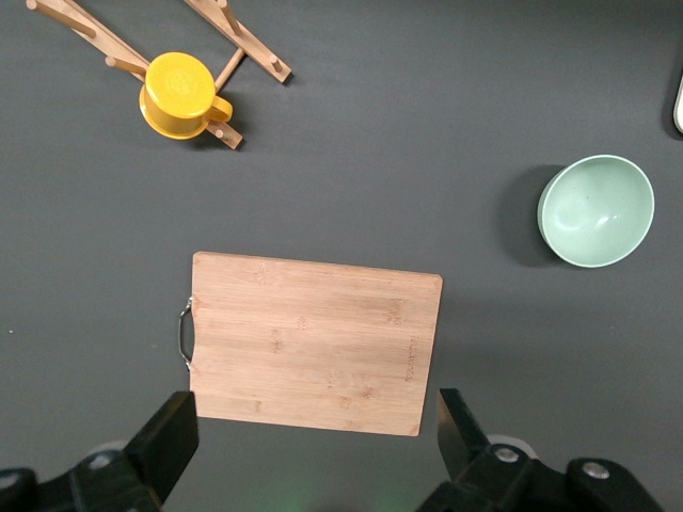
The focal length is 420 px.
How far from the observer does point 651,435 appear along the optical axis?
0.605 metres

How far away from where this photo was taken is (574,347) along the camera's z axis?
0.578 m

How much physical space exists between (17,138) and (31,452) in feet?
1.482

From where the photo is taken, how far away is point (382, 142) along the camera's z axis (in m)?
0.523

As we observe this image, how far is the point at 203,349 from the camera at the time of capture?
56.7 centimetres

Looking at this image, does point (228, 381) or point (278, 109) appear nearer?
point (278, 109)

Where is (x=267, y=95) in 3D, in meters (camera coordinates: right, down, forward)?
(-0.096, -0.205, 0.513)

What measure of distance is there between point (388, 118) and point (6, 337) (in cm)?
60.2

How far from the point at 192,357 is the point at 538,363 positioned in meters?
0.487

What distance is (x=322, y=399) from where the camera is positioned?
581 millimetres

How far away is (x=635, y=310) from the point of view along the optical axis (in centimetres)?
56.7

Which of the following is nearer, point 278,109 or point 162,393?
point 278,109

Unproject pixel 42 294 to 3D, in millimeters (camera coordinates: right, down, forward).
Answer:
(-414, 47, 561)

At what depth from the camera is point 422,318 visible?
1.824 ft

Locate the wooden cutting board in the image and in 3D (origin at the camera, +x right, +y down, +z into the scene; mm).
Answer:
(308, 342), at (-49, 112, 564)

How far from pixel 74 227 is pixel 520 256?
0.595 metres

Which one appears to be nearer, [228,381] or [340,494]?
[228,381]

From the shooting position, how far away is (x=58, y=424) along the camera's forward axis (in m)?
0.599
